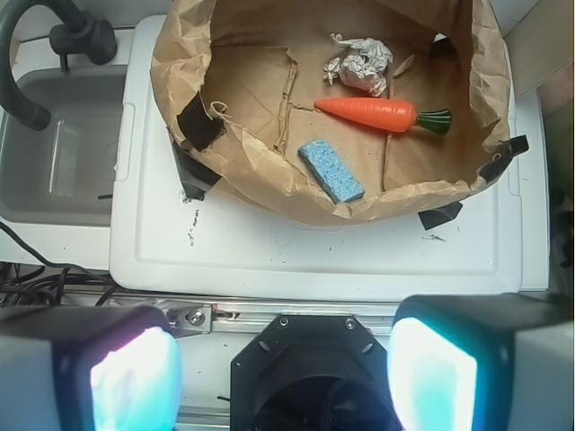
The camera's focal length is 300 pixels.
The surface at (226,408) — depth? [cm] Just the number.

27.5

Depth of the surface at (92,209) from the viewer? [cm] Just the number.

30.0

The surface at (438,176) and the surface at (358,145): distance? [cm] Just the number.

8.3

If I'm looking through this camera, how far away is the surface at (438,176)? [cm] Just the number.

28.2

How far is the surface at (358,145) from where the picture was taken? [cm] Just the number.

29.1

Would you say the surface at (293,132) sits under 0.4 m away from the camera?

Yes

